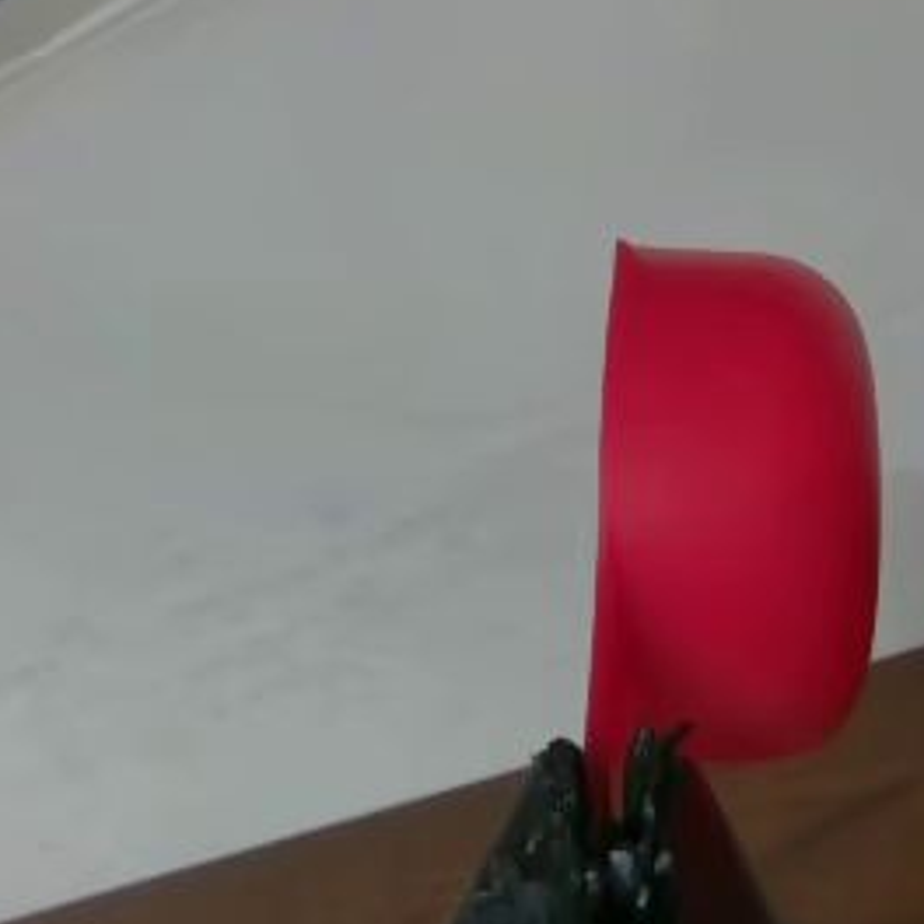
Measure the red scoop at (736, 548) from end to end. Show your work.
Physical size ≈ 4.8 cm
Opposite edges: (726, 756), (752, 257)
Apparent size = √((752 − 726)² + (756 − 257)²) = 500 px
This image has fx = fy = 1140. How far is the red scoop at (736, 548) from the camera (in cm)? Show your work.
Depth = focal length × physical size / apparent size = 1140 × 4.8 / 500 = 10.9 cm
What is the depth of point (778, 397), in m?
0.102
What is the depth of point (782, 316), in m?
0.108
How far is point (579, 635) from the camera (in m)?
0.495
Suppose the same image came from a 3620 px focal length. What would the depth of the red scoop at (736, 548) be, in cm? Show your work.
Depth = focal length × physical size / apparent size = 3620 × 4.8 / 500 = 34.8 cm
